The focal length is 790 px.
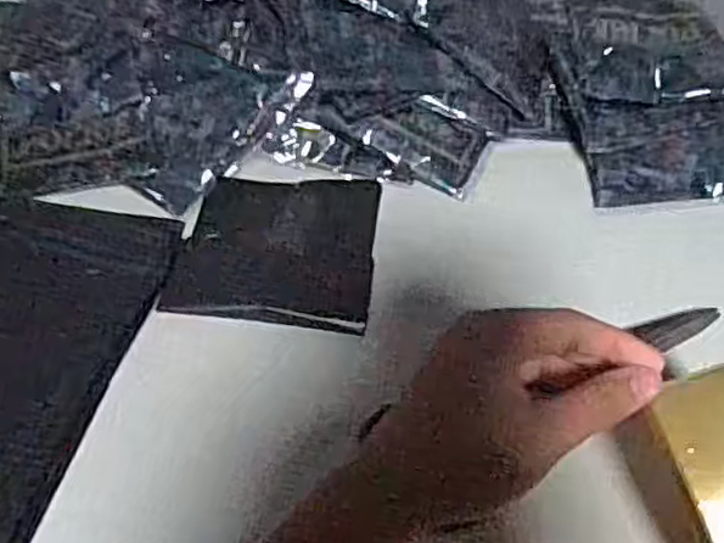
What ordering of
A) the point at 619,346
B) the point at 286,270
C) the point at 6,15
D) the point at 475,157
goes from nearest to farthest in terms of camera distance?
the point at 619,346 < the point at 286,270 < the point at 475,157 < the point at 6,15

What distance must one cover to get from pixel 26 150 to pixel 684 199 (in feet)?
1.657

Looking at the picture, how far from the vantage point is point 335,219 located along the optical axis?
58.7cm

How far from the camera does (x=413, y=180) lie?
0.616m

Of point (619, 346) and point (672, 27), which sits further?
point (672, 27)

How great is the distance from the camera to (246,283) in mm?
555

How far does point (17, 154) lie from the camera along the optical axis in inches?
24.31

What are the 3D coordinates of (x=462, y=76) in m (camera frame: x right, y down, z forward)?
(0.079, -0.152, 0.614)

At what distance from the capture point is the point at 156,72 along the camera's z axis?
0.627 meters

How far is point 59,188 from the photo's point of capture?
1.975ft

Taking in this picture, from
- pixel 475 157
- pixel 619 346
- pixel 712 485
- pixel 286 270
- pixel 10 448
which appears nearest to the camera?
pixel 712 485

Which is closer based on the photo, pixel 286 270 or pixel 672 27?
pixel 286 270

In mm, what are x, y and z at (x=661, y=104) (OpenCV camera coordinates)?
(226, -126, 591)

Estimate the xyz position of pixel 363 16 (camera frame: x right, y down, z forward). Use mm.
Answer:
(1, -189, 589)

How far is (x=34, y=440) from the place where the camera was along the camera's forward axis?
46.3 cm

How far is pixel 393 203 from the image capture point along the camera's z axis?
598 mm

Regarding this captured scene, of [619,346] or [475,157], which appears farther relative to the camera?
[475,157]

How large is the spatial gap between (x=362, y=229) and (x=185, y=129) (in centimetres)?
16.2

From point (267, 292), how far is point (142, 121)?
7.17 inches

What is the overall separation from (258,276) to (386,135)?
5.87 inches

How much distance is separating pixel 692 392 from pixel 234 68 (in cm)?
42.6

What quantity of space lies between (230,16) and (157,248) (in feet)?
0.654

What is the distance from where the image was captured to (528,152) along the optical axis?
2.061 feet
